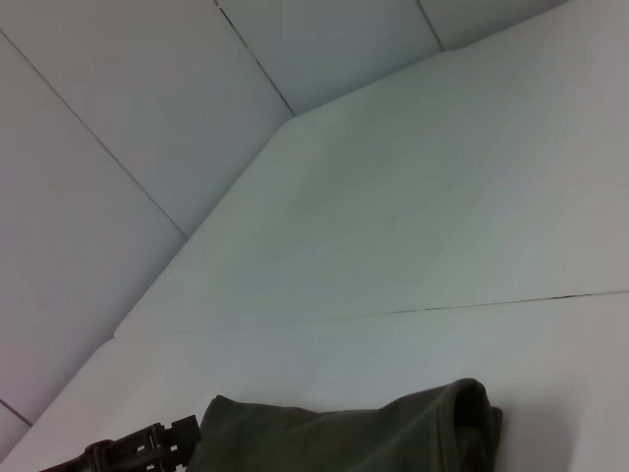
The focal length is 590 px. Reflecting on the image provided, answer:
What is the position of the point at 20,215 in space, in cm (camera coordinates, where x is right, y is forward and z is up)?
(-43.0, 86.2, 3.2)

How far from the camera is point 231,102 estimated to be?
1133 mm

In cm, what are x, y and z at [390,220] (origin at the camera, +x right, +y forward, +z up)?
(7.7, 65.3, 1.9)

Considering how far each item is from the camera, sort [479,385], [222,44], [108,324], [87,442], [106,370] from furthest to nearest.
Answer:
[222,44]
[108,324]
[106,370]
[87,442]
[479,385]

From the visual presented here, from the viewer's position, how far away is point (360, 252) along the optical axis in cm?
64.1

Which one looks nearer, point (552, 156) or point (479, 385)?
point (479, 385)

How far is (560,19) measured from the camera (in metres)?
0.783

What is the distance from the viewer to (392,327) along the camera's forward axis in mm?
509

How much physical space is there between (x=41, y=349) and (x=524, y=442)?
0.738 m

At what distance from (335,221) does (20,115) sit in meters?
0.498

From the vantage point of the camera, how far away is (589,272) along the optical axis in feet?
1.394

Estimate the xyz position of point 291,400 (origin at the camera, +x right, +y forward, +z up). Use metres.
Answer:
(-0.025, 0.516, -0.140)

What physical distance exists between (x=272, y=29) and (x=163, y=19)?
190 mm

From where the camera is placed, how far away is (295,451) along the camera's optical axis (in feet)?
1.517

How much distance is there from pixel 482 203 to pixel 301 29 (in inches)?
24.16

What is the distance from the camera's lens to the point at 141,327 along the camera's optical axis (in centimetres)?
86.3

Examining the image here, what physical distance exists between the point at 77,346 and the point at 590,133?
757 millimetres

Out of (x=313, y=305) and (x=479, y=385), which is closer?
(x=479, y=385)

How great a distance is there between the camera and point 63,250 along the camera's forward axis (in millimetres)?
902

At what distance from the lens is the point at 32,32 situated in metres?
0.885

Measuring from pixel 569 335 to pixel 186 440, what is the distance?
314 millimetres

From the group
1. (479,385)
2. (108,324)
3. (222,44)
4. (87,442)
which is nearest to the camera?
(479,385)

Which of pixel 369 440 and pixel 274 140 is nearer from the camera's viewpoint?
pixel 369 440
